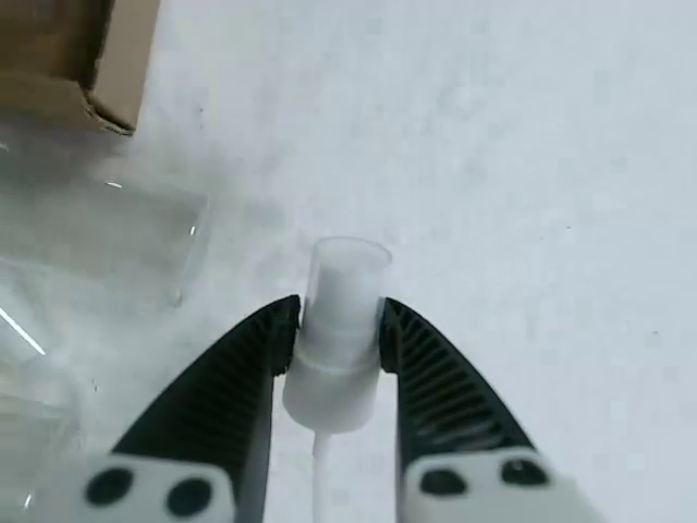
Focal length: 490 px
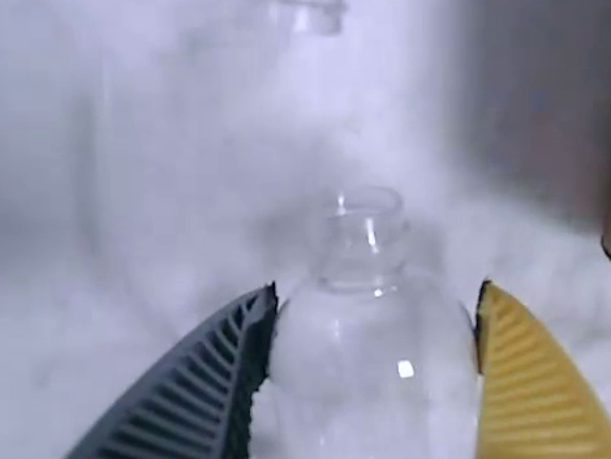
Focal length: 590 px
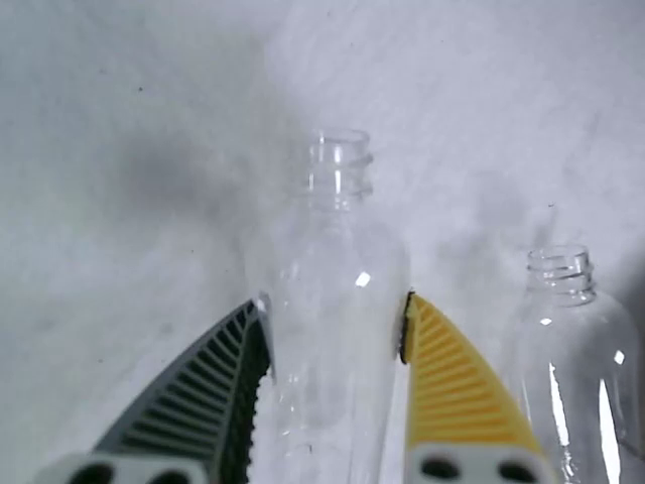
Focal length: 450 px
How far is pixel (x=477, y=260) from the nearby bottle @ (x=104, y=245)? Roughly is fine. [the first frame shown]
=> About 6 inches.
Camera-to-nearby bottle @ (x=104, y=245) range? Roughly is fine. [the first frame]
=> Around 7 inches.
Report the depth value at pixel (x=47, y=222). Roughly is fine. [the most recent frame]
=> I'd say 6 inches.
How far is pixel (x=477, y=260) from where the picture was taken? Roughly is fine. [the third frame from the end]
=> About 8 inches.
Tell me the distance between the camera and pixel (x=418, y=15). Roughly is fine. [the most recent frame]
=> I'd say 6 inches.
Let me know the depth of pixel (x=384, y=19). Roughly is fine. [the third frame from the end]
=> Around 8 inches.
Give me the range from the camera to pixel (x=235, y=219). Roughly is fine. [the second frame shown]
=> The camera is 5 inches from pixel (x=235, y=219).
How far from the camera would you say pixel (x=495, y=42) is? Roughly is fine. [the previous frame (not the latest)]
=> Maybe 4 inches.
